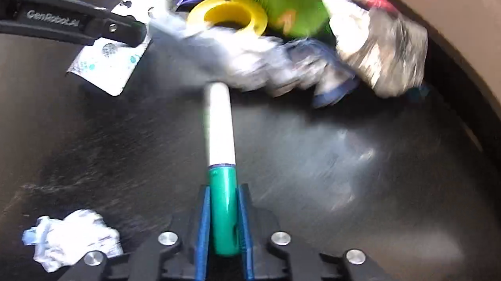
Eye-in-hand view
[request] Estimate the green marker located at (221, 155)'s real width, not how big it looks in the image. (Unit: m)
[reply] approximately 0.013m
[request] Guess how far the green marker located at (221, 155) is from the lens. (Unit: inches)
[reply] approximately 4.8in
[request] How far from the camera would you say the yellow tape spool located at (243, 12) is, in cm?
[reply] approximately 15.0cm
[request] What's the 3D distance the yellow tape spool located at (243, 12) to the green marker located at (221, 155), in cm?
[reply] approximately 9.9cm
